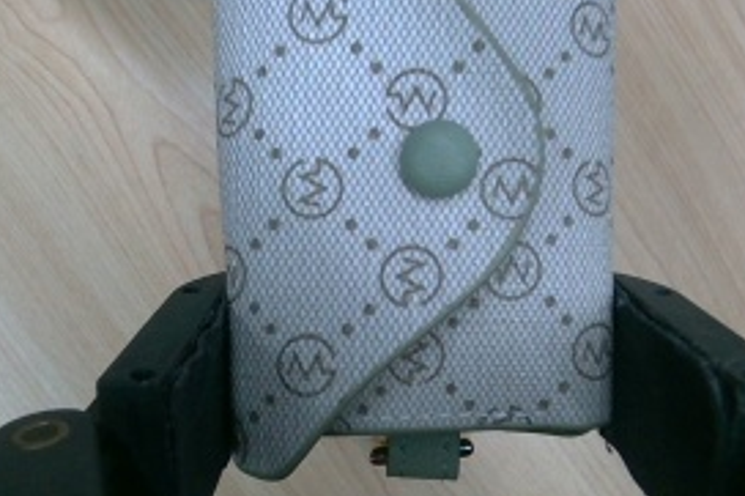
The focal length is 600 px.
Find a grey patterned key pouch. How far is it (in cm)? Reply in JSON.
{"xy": [414, 58], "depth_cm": 7.4}
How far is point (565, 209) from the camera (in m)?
0.079
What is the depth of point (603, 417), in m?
0.085
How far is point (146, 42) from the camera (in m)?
0.206
